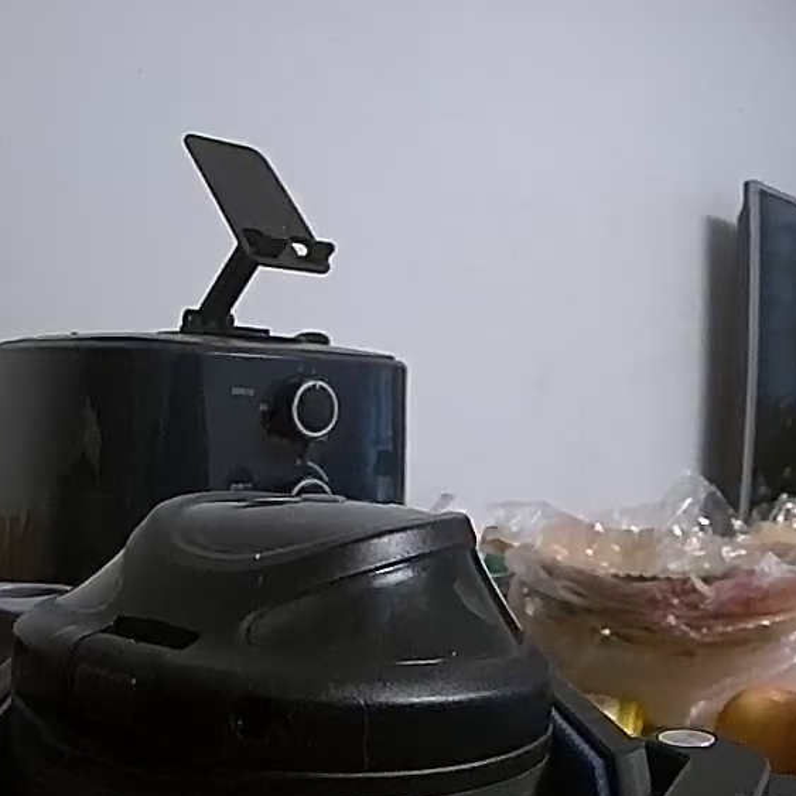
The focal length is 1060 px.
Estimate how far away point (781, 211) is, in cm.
156.9
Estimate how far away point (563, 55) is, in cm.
137.4
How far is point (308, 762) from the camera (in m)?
0.095
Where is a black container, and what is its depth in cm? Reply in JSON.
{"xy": [279, 738], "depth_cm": 9.5}
